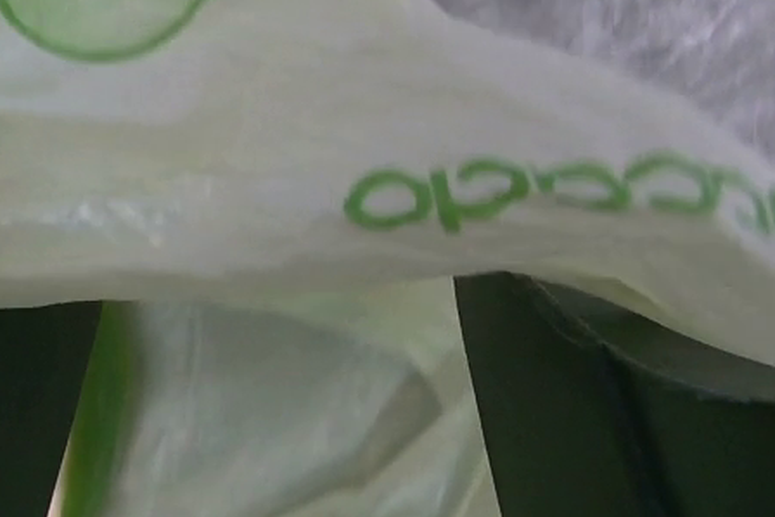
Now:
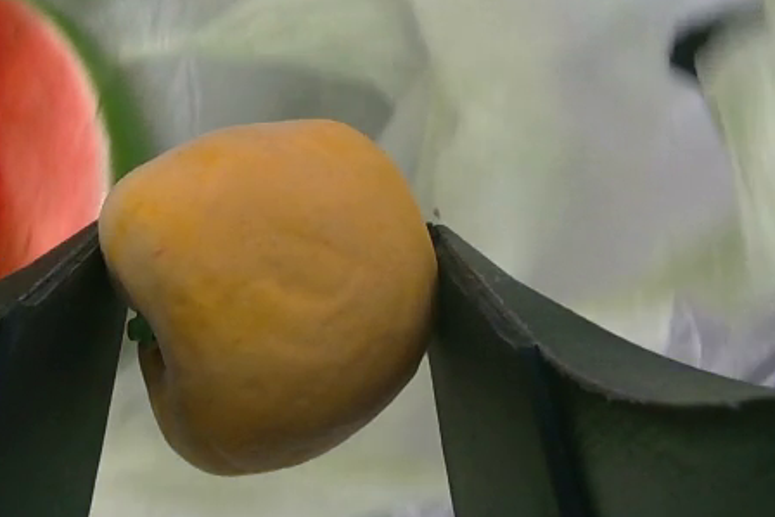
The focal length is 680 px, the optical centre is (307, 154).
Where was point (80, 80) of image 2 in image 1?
hidden
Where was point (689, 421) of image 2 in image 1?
on the gripper
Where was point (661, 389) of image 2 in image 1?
on the gripper
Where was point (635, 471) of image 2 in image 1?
on the gripper
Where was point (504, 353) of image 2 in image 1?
on the gripper
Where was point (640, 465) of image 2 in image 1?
on the gripper
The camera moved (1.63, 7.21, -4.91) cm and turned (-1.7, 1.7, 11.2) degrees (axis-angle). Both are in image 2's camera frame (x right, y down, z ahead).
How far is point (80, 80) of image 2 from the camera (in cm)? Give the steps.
In image 1: hidden, so can't triangulate
Depth by eye ≈ 21.0 cm
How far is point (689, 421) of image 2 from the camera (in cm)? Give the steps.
In image 1: it moves with the camera, so can't triangulate
Depth by eye ≈ 4.5 cm
